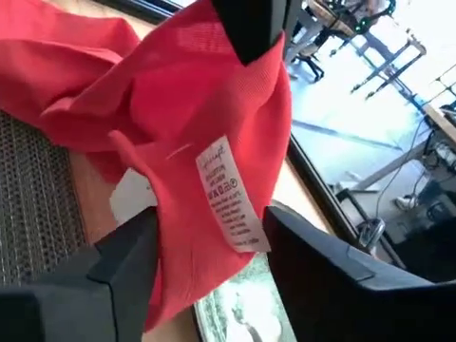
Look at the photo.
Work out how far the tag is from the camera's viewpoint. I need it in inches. 4.0
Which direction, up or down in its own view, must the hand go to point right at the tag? up
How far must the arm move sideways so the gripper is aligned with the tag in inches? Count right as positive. 0.1
